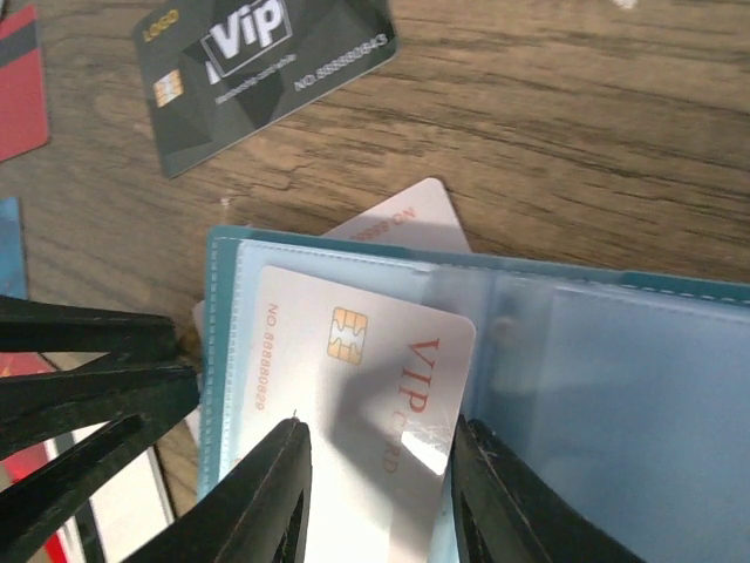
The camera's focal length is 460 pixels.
How far is the dark VIP card at (x=227, y=65) from the fingertips, broken down into sideways, up-down and forward-back in cm? No need to be exact. Tell me briefly. -> Travel 4 cm to the left, 7 cm up and 7 cm forward.
For the hand to aim right at the white VIP card at (x=368, y=366), up or down according to its camera? Tell me briefly. -> It has to go up to point at the white VIP card at (x=368, y=366).
